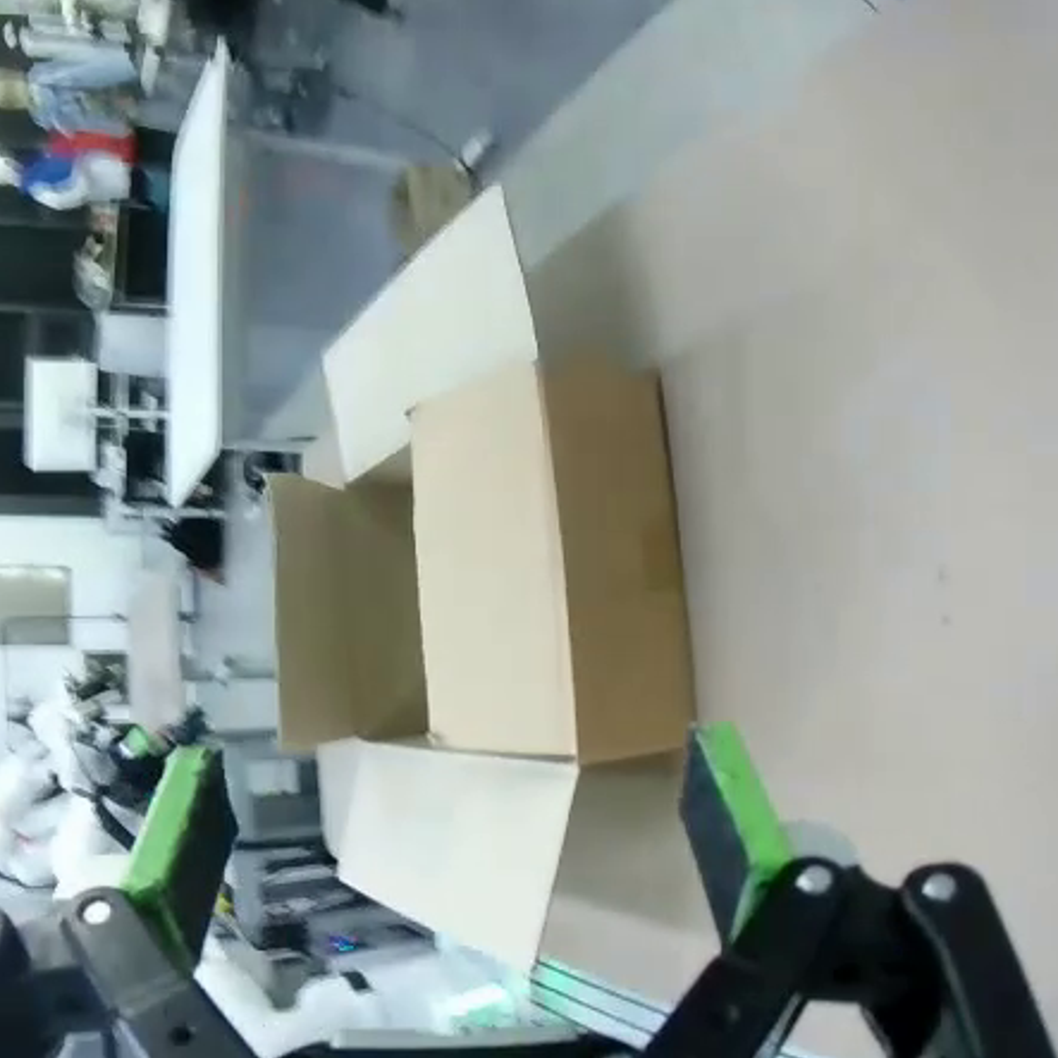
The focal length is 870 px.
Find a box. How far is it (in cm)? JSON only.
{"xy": [481, 600], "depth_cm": 53.9}
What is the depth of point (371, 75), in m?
3.27
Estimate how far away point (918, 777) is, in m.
0.37
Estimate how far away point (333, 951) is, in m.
2.31
